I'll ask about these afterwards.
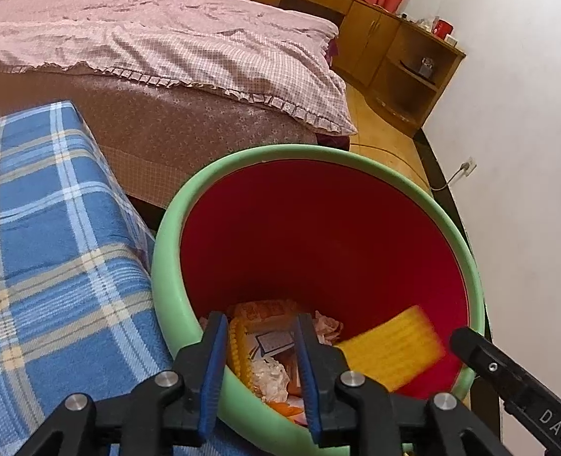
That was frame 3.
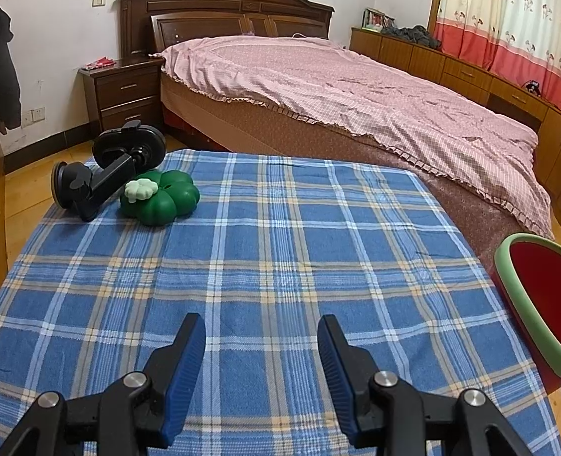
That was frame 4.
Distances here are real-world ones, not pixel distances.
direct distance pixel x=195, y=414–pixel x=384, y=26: 383 centimetres.
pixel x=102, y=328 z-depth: 22 centimetres.
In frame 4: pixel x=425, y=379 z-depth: 21 centimetres.
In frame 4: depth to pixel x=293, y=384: 20 centimetres.
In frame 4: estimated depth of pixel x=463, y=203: 73 centimetres.
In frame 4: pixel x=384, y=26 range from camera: 283 centimetres.
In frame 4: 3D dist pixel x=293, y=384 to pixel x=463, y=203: 74 centimetres.
